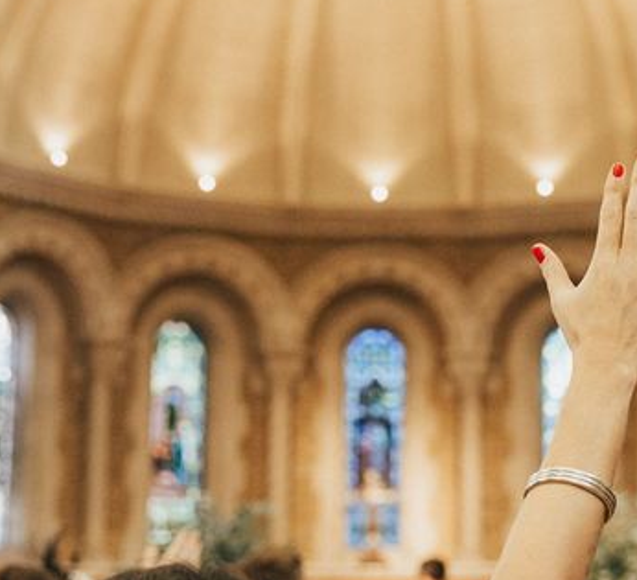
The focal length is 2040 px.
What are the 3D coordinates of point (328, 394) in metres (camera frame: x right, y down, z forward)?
(0.10, 1.03, 20.13)

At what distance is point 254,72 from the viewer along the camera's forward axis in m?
19.5

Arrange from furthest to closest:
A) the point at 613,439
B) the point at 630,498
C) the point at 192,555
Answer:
the point at 630,498
the point at 192,555
the point at 613,439

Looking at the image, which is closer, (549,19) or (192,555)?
(192,555)

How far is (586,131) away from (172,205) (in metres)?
4.03

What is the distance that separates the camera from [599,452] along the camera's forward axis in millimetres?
1845

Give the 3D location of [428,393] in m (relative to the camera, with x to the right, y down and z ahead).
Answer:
(1.08, 1.01, 20.18)

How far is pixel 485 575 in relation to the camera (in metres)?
18.6

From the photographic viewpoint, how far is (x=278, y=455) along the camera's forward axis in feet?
64.7

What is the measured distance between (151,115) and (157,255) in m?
1.33

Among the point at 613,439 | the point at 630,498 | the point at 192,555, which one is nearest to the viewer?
the point at 613,439

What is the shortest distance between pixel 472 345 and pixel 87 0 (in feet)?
16.3

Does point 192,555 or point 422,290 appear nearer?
point 192,555

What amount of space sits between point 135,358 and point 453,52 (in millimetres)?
4222

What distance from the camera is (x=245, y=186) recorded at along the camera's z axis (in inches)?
774

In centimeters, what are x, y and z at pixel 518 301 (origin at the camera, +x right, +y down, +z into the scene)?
(197, 11, 2010)

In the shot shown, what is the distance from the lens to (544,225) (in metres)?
19.6

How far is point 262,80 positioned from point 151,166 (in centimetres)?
135

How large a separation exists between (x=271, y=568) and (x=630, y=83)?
14.2m

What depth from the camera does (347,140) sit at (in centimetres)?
1981

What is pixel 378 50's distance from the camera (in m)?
19.5

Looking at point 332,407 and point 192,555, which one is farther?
point 332,407

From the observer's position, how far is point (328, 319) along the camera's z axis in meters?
20.2
